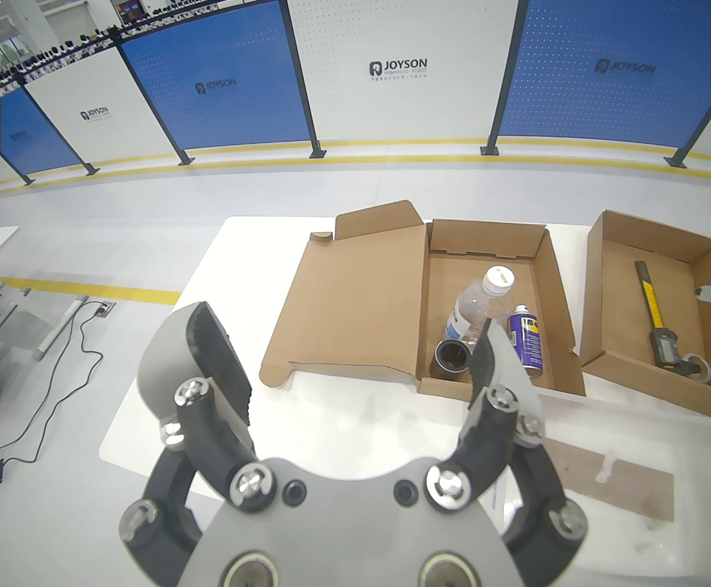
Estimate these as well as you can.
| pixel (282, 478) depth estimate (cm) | 6.2 |
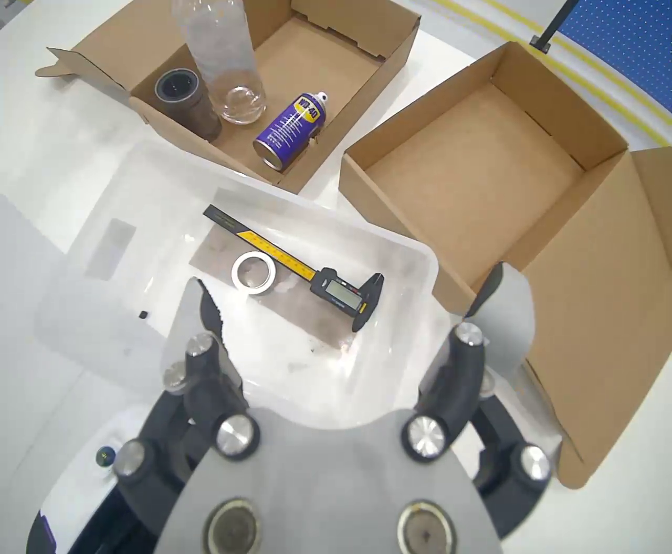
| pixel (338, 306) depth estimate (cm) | 27.8 |
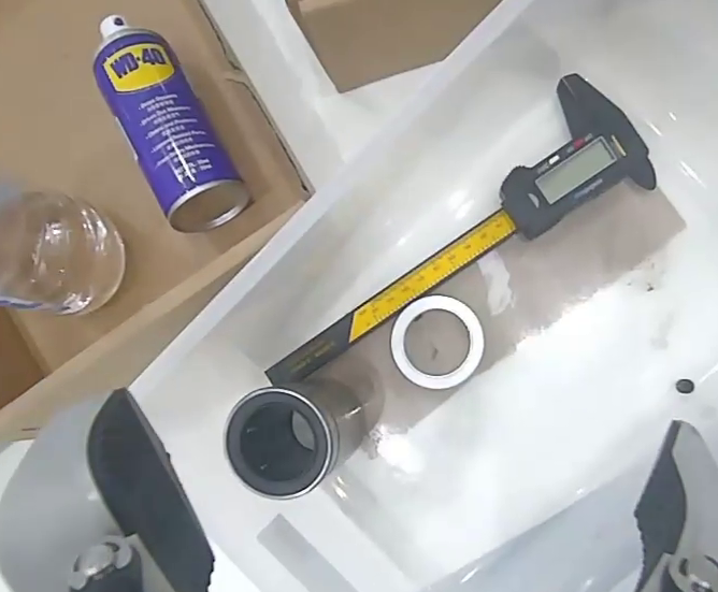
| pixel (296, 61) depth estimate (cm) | 32.1 |
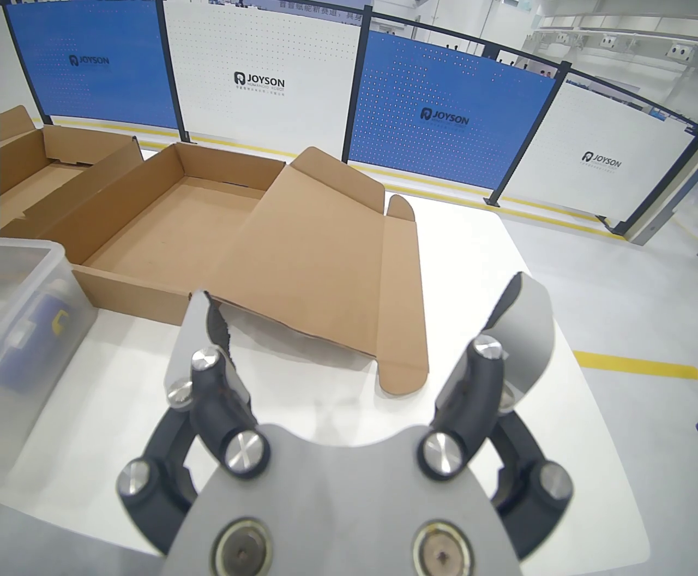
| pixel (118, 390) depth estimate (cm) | 24.0 |
